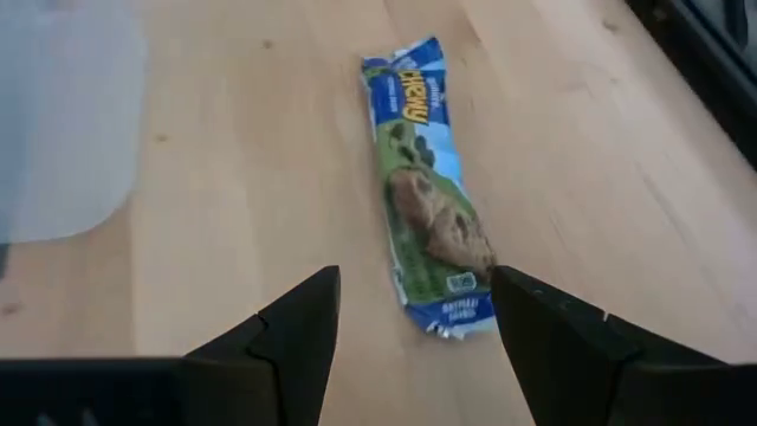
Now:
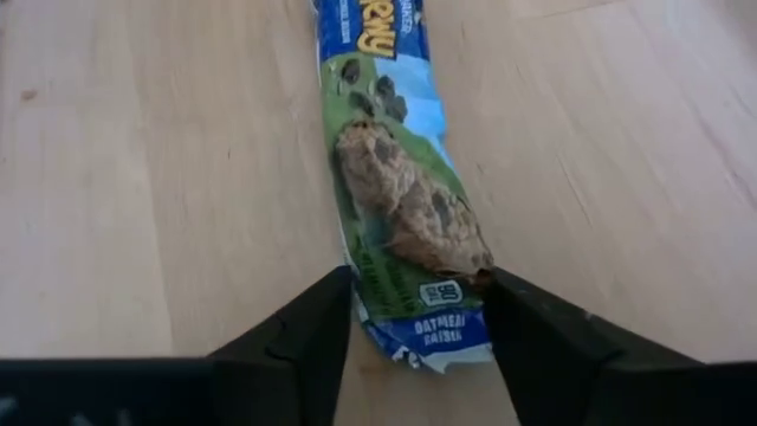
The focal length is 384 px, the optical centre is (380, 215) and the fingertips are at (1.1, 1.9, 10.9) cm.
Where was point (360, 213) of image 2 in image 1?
[405, 227]
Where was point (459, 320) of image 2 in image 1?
[474, 301]
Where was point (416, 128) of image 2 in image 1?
[442, 171]
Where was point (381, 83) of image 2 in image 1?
[418, 140]
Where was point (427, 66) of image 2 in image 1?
[448, 130]
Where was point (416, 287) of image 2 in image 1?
[444, 278]
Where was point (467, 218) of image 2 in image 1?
[479, 232]
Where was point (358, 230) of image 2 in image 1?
[403, 238]
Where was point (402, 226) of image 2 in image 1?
[435, 237]
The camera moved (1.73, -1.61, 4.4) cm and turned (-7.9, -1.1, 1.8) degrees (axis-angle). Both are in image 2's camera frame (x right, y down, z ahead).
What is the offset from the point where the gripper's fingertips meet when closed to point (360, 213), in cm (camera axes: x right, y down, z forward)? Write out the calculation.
Same point in image 1: (405, 227)
Lens distortion: small
Without the rotation = (405, 227) rotated by (7.9, 1.1, -1.8) degrees = (412, 173)
Parallax in x = 412 − 360 = 52 px
Pixels from centre = 412 − 380 = 32 px
Depth = (focal length × move right − pixels from centre × move ahead) / parallax = (384 × 1.73 − 32 × 4.4) / 52 = (664.32 − 140.8) / 52 = 523.52 / 52 = 10.1 cm
Right of the camera = (x − centre x) × depth / focal length = (360 − 380) × 10.1 / 384 = -0.5 cm
Down from the camera = (y − centre y) × depth / focal length = (213 − 215) × 10.1 / 384 = -0.1 cm
Offset = (right, down, depth) − fingertips = (-0.5, -0.1, 10.1) − (1.1, 1.9, 10.9) = (-1.6, -2.0, -0.8) cm
If I closed now, would that point be between the fingertips? no
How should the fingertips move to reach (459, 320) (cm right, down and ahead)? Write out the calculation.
Same point in image 1: (474, 301)
Lens distortion: small
Without the rotation = (474, 301) rotated by (7.9, 1.1, -1.8) degrees = (482, 244)
Parallax in y = 244 − 320 = -76 px
Pixels from centre = 244 − 215 = 29 px
Depth = (focal length × move down − pixels from centre × move ahead) / parallax = (384 × (-1.61) − 29 × 4.4) / (-76) = (-618.24 − 127.6) / (-76) = -745.84 / (-76) = 9.8 cm
Right of the camera = (x − centre x) × depth / focal length = (459 − 380) × 9.8 / 384 = 2.0 cm
Down from the camera = (y − centre y) × depth / focal length = (320 − 215) × 9.8 / 384 = 2.7 cm
Offset = (right, down, depth) − fingertips = (2.0, 2.7, 9.8) − (1.1, 1.9, 10.9) = (0.9, 0.8, -1.1) cm
If I closed now, would that point be between the fingertips? yes
